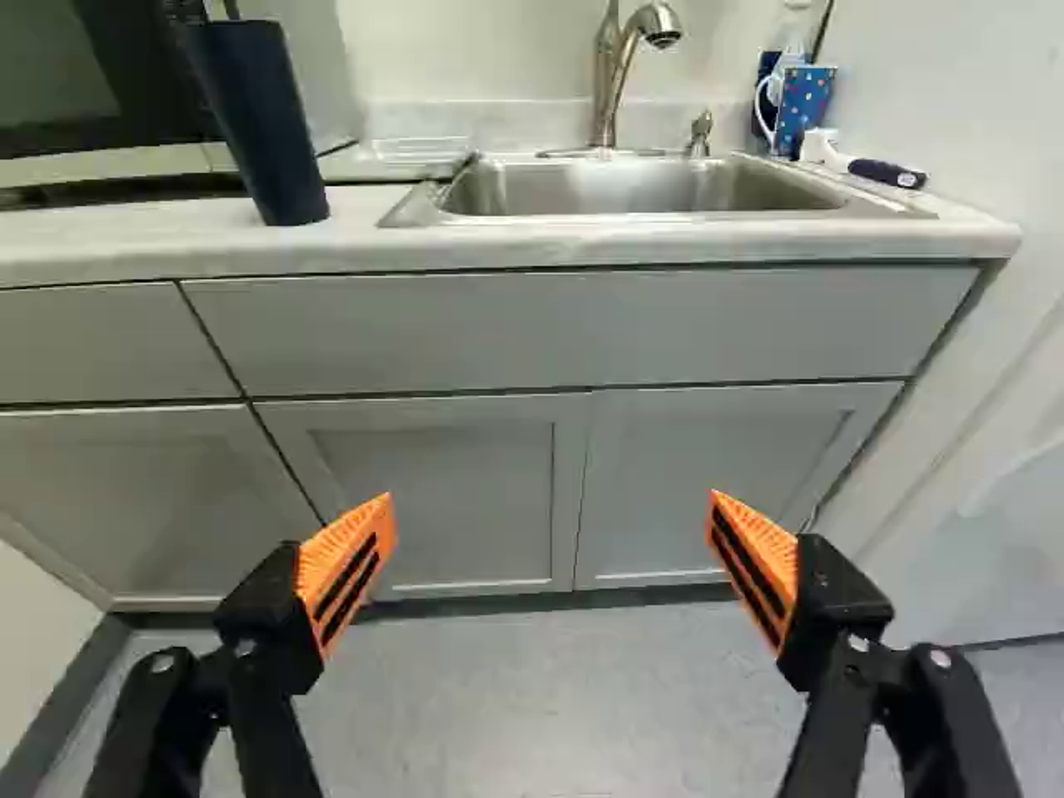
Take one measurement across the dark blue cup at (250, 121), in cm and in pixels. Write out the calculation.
Actual span ≈ 8.0 cm
Edges: (219, 130), (303, 108)
Span in the image = √((303 - 219)² + (130 - 108)²) = 87 px
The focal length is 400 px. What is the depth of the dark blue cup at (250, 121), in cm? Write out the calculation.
Depth = focal length × actual span / span in the image = 400 × 8.0 / 87 = 36.8 cm
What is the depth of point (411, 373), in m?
0.512
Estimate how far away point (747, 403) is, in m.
0.565
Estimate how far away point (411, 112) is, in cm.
80.7
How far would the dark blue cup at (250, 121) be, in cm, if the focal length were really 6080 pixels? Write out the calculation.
Depth = focal length × actual span / span in the image = 6080 × 8.0 / 87 = 559.1 cm
